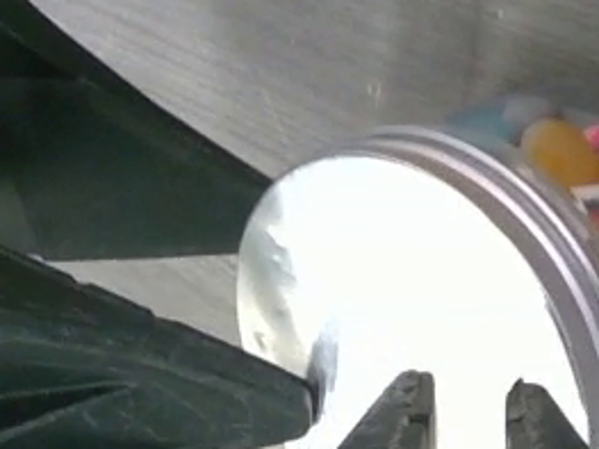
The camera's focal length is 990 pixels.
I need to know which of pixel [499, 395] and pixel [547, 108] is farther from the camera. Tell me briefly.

It would be pixel [547, 108].

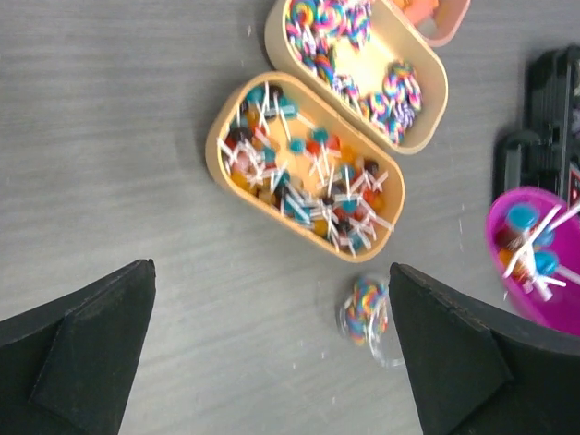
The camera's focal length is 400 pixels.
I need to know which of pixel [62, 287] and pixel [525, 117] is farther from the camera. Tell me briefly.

It would be pixel [525, 117].

